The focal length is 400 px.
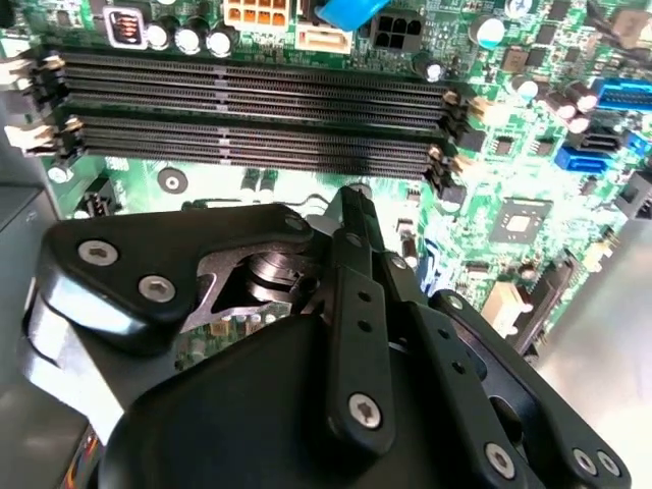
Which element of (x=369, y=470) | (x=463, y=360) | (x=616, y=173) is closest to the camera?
(x=369, y=470)

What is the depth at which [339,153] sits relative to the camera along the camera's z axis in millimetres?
149

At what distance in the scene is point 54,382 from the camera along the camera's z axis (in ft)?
0.25

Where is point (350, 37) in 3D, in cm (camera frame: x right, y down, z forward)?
(0.8, -6.3, 12.3)

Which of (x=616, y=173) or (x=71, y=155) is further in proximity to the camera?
(x=616, y=173)

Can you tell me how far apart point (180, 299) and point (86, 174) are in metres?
0.12

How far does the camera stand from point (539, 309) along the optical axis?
0.20m

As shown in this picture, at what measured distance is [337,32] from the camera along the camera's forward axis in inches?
4.82

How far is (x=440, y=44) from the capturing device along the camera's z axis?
0.13 meters

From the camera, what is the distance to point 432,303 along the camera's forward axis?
12.0 centimetres

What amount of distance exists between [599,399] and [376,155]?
0.17 metres

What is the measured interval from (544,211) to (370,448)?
151 mm

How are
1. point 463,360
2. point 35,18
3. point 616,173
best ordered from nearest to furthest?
point 463,360 → point 35,18 → point 616,173

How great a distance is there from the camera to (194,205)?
17.1 cm

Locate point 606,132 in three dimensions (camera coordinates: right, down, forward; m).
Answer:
(0.102, -0.040, 0.144)

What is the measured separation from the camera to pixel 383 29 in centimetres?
11.7

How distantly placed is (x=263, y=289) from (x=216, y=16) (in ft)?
0.28

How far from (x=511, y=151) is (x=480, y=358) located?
0.09m

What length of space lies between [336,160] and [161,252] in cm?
8.7

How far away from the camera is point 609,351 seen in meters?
0.20

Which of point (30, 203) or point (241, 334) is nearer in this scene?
point (30, 203)

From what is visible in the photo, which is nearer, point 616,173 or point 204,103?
point 204,103

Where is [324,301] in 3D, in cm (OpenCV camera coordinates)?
(0.0, 1.4, 9.5)
